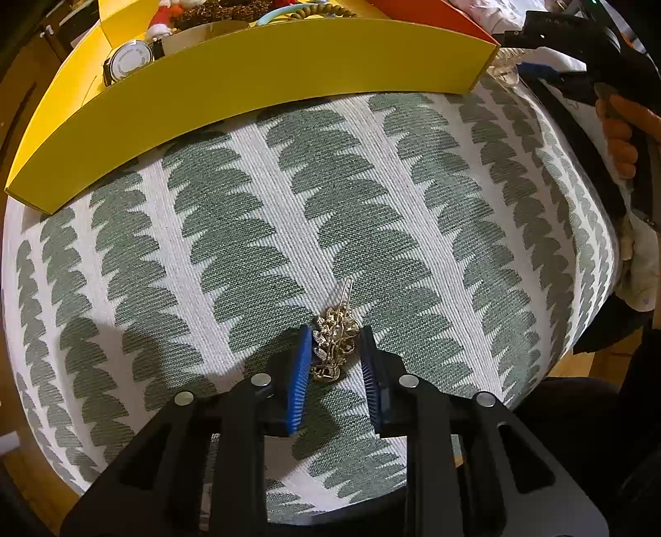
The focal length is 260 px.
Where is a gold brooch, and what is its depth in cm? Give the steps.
Location: (334, 347)
Edges: (323, 382), (349, 277)
Size in pixels = sqrt((349 - 323)^2 + (382 - 277)^2) = 108 px
Physical size ≈ 4.7 cm
Depth = focal length * physical size / size in pixels = 260 * 4.7 / 108 = 11.3 cm
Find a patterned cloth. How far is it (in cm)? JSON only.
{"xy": [231, 215], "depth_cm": 10.5}
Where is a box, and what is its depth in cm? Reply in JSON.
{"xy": [256, 78], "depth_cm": 9.8}
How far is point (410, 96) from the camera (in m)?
0.116
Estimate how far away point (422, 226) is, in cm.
11.4
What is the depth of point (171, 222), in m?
0.101
